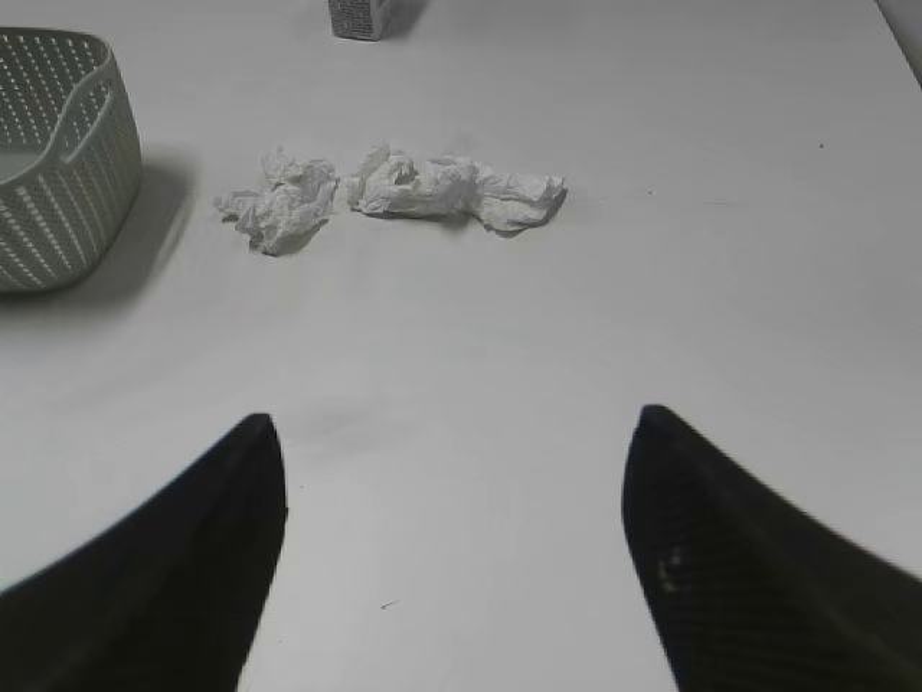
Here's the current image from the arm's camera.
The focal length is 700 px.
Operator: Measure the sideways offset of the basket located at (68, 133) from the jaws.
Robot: left: 211 mm
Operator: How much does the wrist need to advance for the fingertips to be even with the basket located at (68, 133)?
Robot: 312 mm
